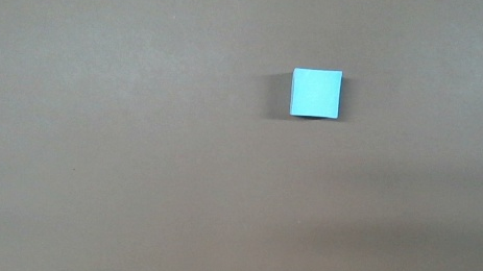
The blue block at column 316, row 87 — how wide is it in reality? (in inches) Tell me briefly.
Close to 2.4 in.
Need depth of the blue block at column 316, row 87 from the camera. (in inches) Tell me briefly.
Looks like 20.7 in.
